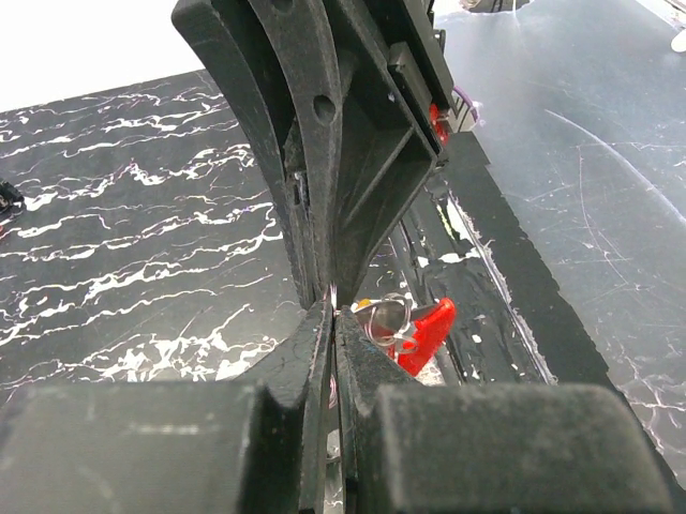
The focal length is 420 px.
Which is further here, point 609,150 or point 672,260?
point 609,150

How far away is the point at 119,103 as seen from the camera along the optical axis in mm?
645

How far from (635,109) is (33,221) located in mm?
772

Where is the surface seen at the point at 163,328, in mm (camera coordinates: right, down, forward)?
(-168, 67, 411)

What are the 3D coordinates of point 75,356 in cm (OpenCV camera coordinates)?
(-25.1, 9.3, 40.2)

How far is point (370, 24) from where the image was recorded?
13.4 cm

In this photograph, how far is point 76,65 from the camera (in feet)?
2.224

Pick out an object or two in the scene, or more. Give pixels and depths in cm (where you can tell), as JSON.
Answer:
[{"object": "thin wire keyring", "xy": [334, 291]}, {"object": "red key", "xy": [424, 331], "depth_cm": 19.8}]

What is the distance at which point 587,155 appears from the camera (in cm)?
49.5

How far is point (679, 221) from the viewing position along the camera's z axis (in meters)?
0.432

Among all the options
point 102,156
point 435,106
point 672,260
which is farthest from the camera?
point 102,156

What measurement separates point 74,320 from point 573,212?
53.6 cm

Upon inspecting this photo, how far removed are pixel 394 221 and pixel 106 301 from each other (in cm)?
37.3

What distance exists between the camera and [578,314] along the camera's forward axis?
1.253 ft

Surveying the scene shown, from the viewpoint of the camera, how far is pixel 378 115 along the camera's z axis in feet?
0.525

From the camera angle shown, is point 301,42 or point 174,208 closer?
point 301,42

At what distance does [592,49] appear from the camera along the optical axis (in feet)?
2.026

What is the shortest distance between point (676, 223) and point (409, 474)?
1.755 feet
